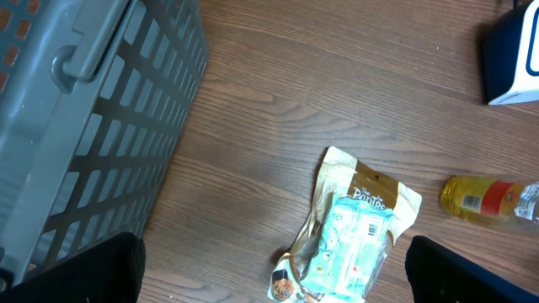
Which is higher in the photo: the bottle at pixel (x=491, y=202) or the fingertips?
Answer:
In the photo, the bottle at pixel (x=491, y=202) appears higher than the fingertips.
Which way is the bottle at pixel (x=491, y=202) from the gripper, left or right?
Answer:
My answer: right.
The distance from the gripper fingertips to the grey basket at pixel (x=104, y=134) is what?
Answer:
The grey basket at pixel (x=104, y=134) is 147 mm away.
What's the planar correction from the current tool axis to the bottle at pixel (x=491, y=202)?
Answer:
In the end effector's frame, pointing the fingers straight at the bottle at pixel (x=491, y=202) calls for a shift of 256 mm right and 118 mm down.
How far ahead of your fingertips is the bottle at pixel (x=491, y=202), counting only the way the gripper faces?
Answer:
186 mm.
